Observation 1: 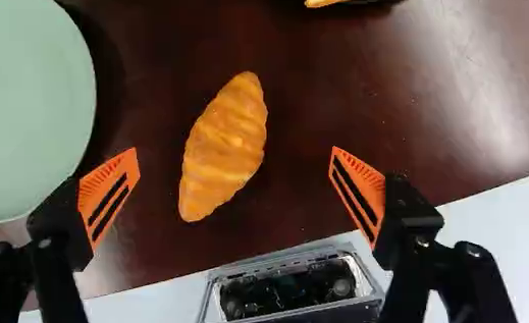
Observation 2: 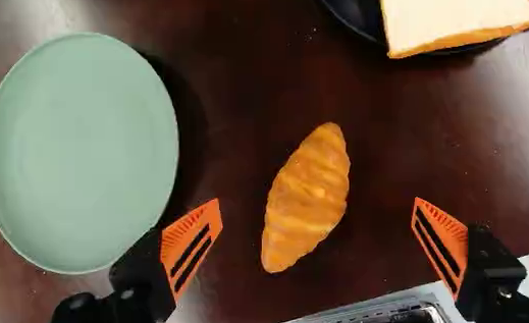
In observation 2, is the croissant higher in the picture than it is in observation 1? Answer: no
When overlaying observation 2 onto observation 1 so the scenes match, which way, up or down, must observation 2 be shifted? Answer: up
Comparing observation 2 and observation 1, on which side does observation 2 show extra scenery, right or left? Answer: left
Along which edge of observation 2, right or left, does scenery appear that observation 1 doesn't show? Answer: left
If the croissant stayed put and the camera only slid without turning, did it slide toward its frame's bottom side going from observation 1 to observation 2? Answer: no
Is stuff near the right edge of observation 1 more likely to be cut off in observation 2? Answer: yes
